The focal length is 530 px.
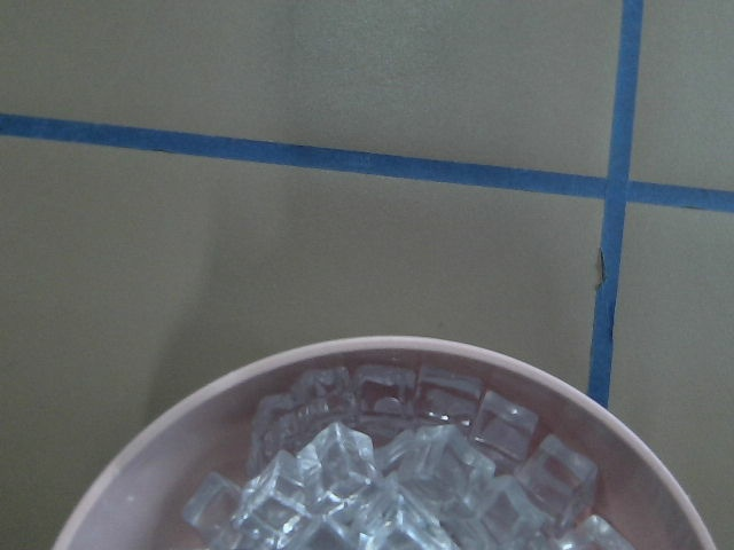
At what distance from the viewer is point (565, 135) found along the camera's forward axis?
9.72 inches

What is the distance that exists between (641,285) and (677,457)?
81 mm

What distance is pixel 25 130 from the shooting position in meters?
0.242

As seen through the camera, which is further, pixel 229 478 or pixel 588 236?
pixel 588 236

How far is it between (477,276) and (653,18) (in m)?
0.149

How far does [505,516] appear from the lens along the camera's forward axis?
0.185 metres

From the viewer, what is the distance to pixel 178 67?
245 mm

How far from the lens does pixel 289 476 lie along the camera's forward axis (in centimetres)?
18.9

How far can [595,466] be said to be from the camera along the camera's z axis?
184 millimetres

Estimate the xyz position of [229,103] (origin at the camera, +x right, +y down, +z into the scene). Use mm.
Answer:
(-64, -78, 244)

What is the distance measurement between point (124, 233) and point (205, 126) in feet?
0.201

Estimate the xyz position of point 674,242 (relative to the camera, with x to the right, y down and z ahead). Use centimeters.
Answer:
(14.3, -1.4, 24.7)

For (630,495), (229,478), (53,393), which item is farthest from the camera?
(53,393)

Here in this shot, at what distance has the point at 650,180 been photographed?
0.811 feet

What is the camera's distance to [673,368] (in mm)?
245

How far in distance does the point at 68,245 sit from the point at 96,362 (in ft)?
0.179

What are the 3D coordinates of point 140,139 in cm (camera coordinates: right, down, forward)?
(-10.4, -6.1, 24.3)

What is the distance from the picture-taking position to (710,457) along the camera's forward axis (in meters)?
0.244

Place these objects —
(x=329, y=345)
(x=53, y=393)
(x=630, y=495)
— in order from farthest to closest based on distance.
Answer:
(x=53, y=393)
(x=630, y=495)
(x=329, y=345)

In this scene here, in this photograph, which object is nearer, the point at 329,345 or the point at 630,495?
the point at 329,345

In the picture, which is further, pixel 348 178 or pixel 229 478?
pixel 348 178

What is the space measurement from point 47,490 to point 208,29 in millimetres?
222

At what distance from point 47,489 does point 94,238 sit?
0.375ft
